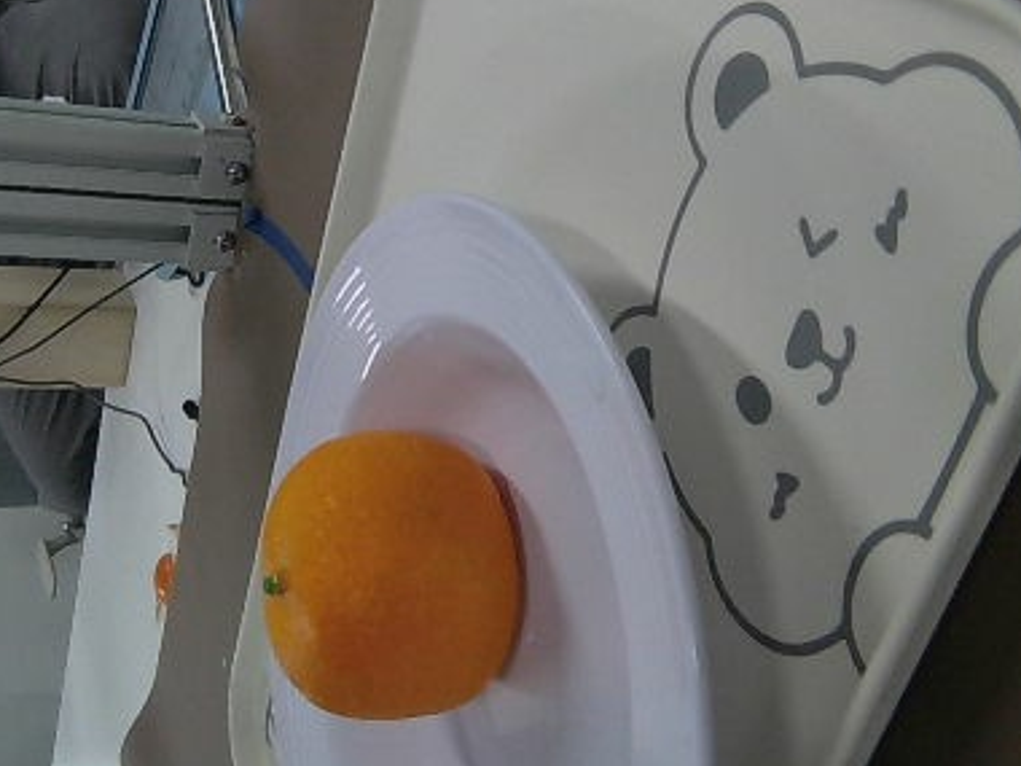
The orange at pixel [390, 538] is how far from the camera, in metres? I'd estimate 0.300 m.
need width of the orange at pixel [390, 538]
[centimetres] About 6.5 cm.
